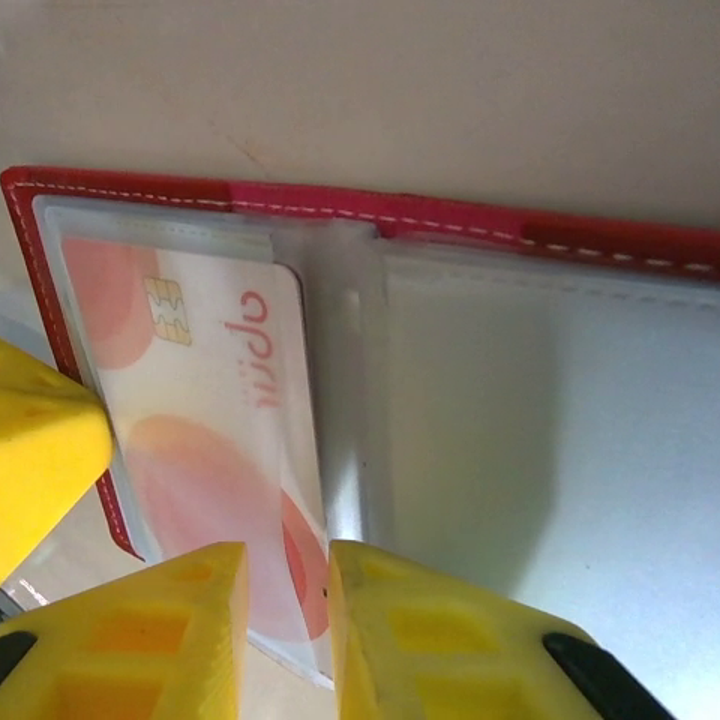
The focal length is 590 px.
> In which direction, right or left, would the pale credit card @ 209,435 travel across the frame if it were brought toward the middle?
Right
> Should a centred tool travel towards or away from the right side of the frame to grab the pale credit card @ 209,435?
Away from
